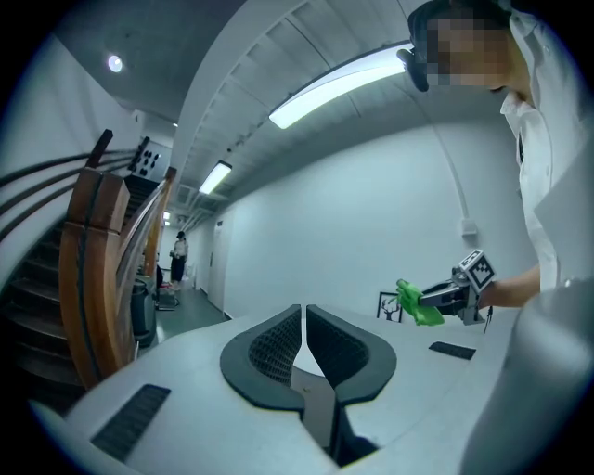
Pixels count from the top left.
- How far is the cloth at pixel (415,303) from me, looking through this camera (meters)? Leave out the unit.
= 0.25
- Figure out whether point (390,128) or point (210,236) is nearer the camera.
= point (390,128)
- Quick one: depth of point (218,187) (meters)? Leave out the unit.
= 2.67
- Depth reading at point (264,215) (meters)? Leave out the unit.
= 1.76
- Distance from camera to point (328,354): does it exceed 0.17 m?
= No.
